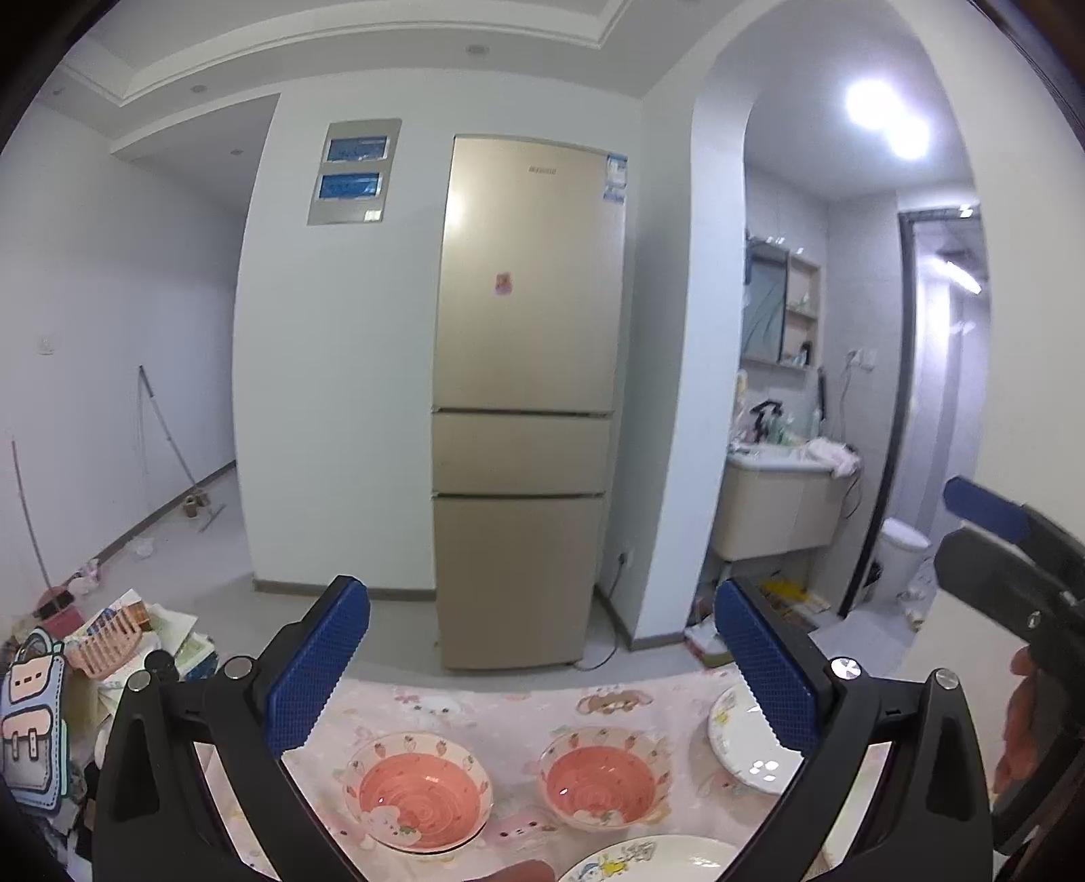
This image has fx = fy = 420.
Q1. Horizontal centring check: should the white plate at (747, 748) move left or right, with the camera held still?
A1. left

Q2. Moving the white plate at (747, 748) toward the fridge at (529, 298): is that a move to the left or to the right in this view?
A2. left

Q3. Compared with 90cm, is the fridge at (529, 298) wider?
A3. no

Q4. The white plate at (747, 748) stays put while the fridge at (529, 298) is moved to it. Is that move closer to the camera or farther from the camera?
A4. closer

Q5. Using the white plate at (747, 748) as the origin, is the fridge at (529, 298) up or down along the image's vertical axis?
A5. up

